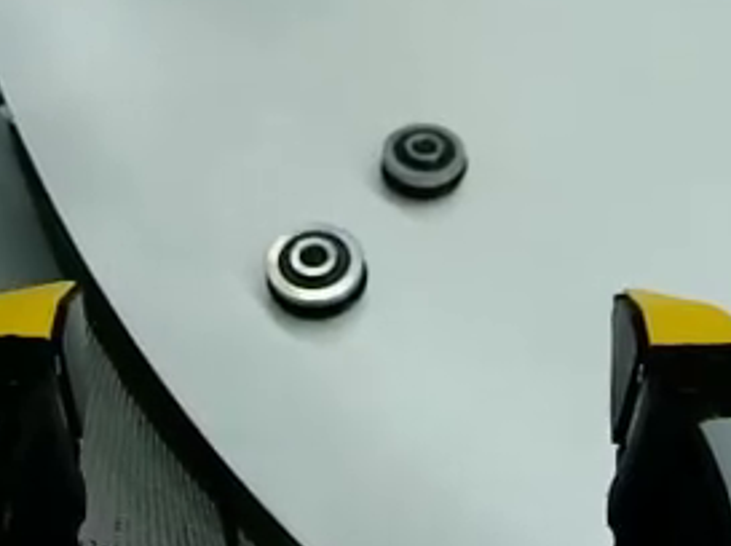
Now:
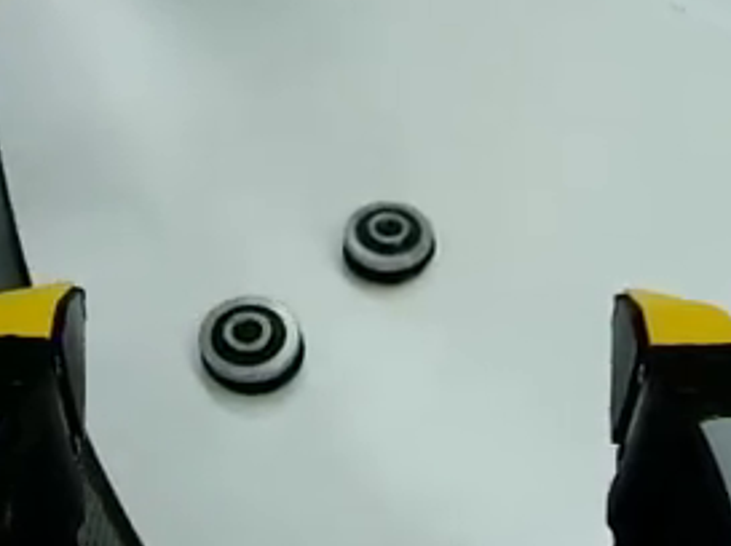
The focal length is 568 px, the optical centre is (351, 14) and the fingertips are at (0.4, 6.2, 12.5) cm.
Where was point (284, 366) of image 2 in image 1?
[350, 288]
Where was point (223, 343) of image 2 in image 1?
[291, 269]
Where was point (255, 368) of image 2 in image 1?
[323, 291]
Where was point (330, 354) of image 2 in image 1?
[381, 280]
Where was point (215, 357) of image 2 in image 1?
[284, 283]
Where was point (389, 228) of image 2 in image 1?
[425, 147]
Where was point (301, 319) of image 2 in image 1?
[359, 240]
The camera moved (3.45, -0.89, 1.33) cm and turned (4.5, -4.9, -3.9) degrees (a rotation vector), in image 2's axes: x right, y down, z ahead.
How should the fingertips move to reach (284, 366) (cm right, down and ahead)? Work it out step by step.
Match in image 1: (350, 288)
Lens distortion: too large to triangulate
Depth ≈ 18.8 cm
Right of the camera ≈ -2.6 cm
Down from the camera ≈ 13.7 cm
From the fingertips = (right, down, depth) − fingertips = (-2.6, 13.7, 18.8) − (0.4, 6.2, 12.5) = (-3.0, 7.5, 6.3) cm
Between the fingers? no
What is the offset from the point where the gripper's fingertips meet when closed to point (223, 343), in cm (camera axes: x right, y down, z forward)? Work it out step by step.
Match in image 1: (291, 269)
Lens distortion: too large to triangulate
Depth ≈ 19.4 cm
Right of the camera ≈ -5.1 cm
Down from the camera ≈ 13.1 cm
From the fingertips = (right, down, depth) − fingertips = (-5.1, 13.1, 19.4) − (0.4, 6.2, 12.5) = (-5.5, 6.9, 6.9) cm
Between the fingers? no
